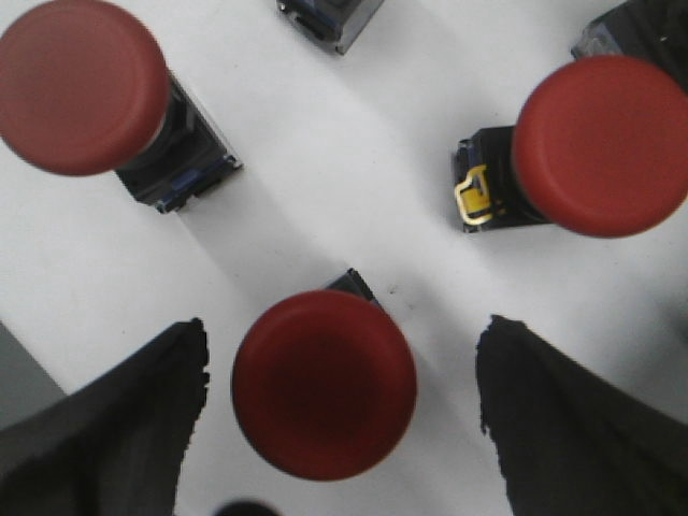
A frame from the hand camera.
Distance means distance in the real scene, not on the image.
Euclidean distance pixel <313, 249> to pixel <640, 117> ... 0.11 meters
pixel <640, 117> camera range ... 0.11 meters
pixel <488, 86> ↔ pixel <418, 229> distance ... 0.06 meters
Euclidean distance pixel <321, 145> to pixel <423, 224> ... 0.04 meters
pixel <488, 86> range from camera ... 0.19 meters
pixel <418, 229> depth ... 0.18 meters
